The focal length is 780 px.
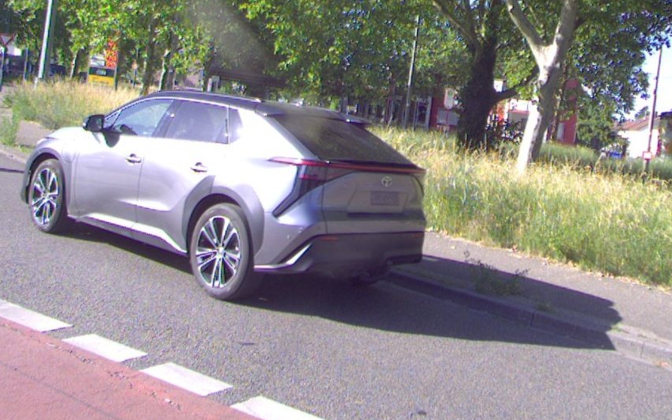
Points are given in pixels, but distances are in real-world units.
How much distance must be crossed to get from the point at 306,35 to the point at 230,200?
22.7 metres

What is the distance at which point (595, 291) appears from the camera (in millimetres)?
7923

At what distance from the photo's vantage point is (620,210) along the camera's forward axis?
9.09 metres

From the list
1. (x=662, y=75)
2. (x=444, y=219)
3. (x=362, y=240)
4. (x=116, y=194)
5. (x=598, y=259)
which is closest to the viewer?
(x=362, y=240)

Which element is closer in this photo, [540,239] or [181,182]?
[181,182]

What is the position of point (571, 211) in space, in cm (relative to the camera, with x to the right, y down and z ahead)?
(298, 2, 973)

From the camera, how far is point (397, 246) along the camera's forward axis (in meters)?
6.07

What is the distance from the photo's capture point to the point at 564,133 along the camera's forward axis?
2857 inches

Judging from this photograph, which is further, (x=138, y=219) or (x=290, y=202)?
(x=138, y=219)

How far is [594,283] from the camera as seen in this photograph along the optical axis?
8.48 meters

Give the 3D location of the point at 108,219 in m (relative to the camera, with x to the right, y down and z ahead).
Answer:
(-2.11, 0.07, 7.55)

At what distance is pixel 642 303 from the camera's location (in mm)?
7608

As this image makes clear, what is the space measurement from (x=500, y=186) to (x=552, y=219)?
5.68ft

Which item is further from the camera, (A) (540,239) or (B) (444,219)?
(A) (540,239)

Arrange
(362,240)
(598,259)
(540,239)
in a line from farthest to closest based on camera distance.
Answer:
1. (540,239)
2. (598,259)
3. (362,240)

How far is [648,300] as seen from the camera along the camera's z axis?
7810 millimetres

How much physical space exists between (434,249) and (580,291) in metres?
2.28

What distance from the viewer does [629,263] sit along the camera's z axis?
343 inches

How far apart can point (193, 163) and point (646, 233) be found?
5.49m

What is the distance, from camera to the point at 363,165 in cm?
584

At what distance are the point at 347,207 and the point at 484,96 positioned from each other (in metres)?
25.7

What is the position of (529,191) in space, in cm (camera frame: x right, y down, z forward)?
(270, -25, 1072)

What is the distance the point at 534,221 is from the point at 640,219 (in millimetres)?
1654
